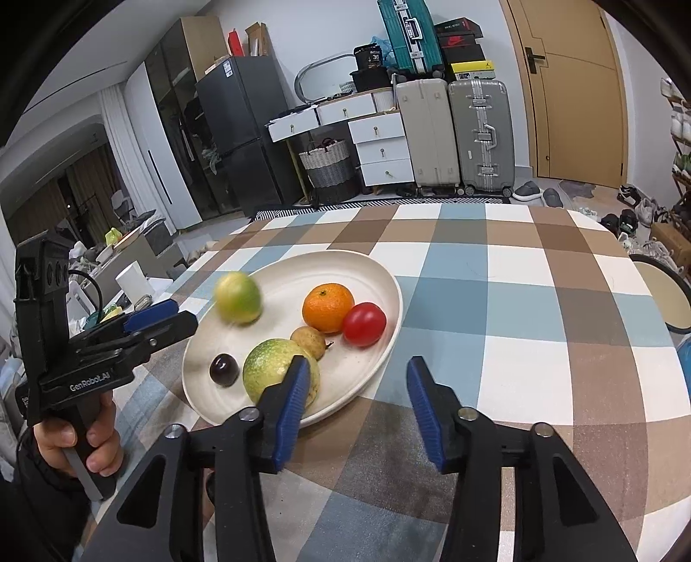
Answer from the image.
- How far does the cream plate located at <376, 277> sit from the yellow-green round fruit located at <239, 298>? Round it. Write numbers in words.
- Thirteen centimetres.
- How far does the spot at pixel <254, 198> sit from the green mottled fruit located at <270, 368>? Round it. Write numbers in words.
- Two hundred thirty-two centimetres.
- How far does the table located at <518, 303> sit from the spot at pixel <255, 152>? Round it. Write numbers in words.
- Two hundred sixteen centimetres.
